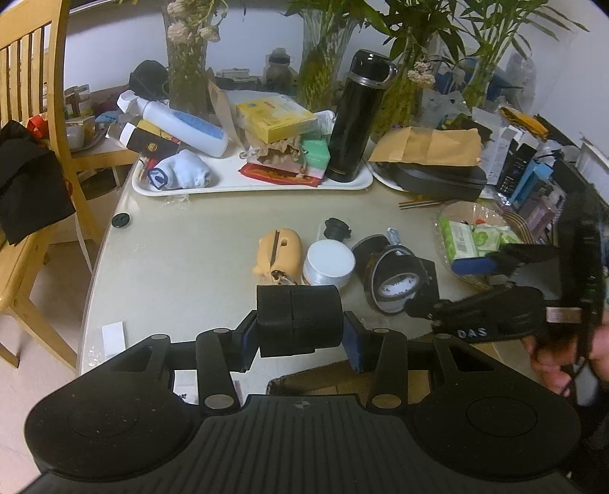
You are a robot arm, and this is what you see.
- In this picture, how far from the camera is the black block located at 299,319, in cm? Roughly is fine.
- 13 cm.
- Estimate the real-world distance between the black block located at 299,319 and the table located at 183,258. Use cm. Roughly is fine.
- 26 cm.
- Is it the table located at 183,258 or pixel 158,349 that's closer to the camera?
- Pixel 158,349.
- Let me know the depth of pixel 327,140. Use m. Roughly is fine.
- 0.48 m.
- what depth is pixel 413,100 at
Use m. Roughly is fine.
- 0.56 m.
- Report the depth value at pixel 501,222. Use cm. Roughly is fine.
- 48 cm.
